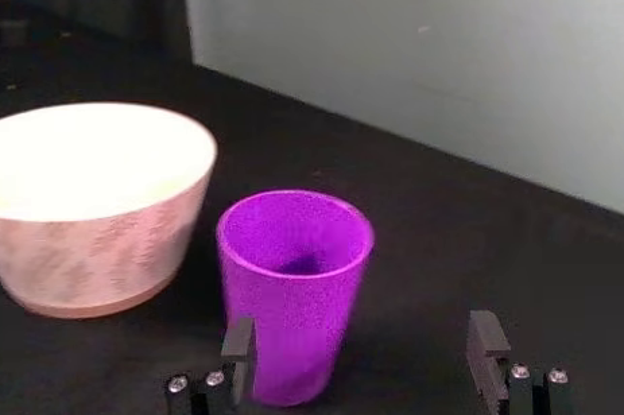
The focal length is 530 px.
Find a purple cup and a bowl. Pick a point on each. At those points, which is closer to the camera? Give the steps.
Purple cup: at (294, 248), depth ≈ 27.1 cm
Bowl: at (76, 198), depth ≈ 33.5 cm
Comparison: 27.1 < 33.5
Answer: purple cup
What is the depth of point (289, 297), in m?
0.209
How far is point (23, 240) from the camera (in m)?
0.230
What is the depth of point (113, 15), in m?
0.963
